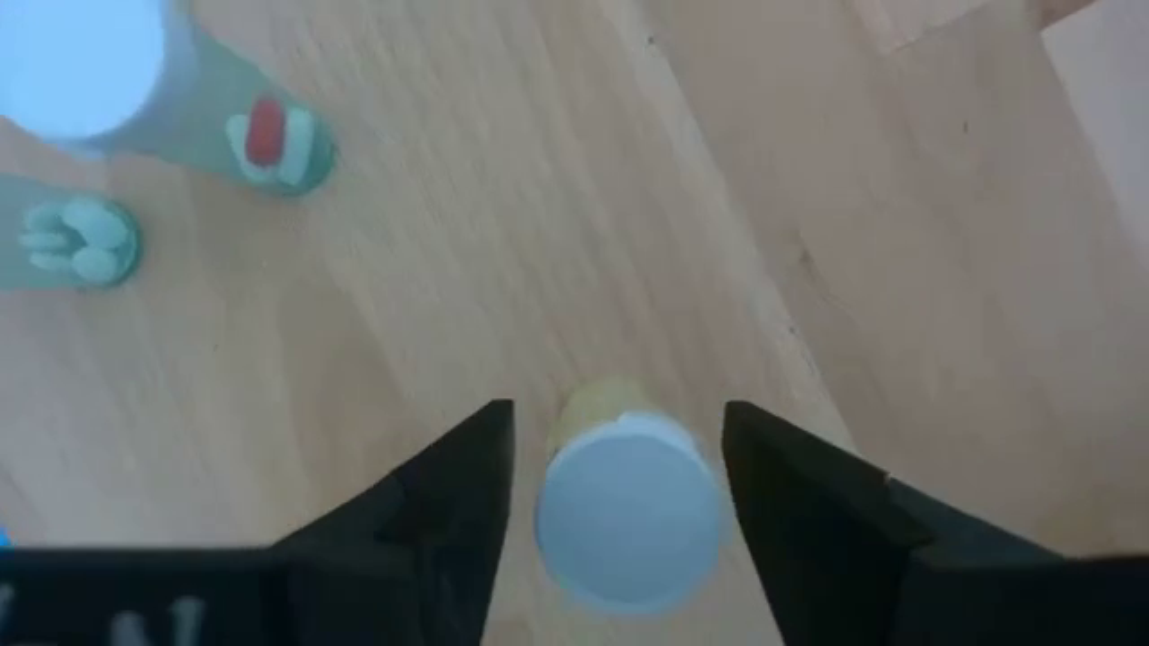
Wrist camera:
Considering only the image's vertical axis, the way the white cap @ column 625, row 506 lies from the pale bottle is down.
Which way the pale bottle moves to reach the white cap @ column 625, row 506, left or right in the image: right.
